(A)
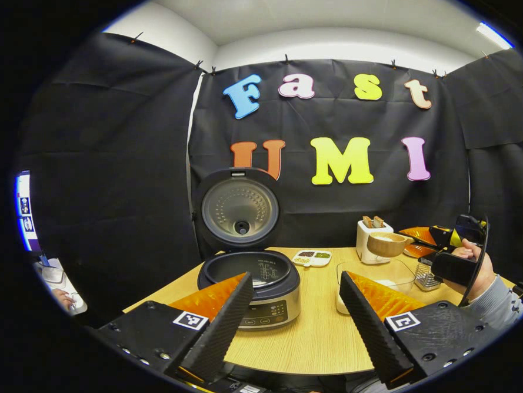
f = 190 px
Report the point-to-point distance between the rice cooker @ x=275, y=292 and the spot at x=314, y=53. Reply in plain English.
roughly 1.475 meters
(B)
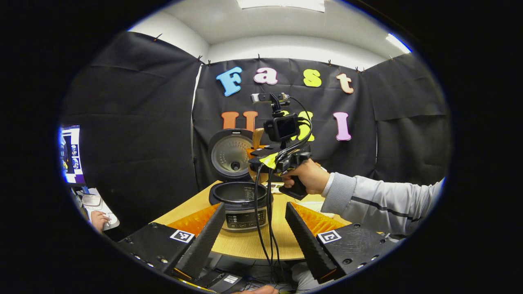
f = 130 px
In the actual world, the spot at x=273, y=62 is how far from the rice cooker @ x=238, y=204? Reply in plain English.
I'd say 1.296 meters.
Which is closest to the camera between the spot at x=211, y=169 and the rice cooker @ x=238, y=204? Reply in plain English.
The rice cooker @ x=238, y=204 is closer.
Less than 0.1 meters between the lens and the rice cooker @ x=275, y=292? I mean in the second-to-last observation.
No
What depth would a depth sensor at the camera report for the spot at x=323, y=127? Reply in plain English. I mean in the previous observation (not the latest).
It's roughly 0.899 meters from the lens.
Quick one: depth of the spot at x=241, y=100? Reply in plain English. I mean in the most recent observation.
Its depth is about 1.031 meters.
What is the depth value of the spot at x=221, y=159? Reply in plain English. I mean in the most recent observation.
0.509 meters from the camera.
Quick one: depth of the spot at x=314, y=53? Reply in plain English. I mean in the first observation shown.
0.899 meters or so.
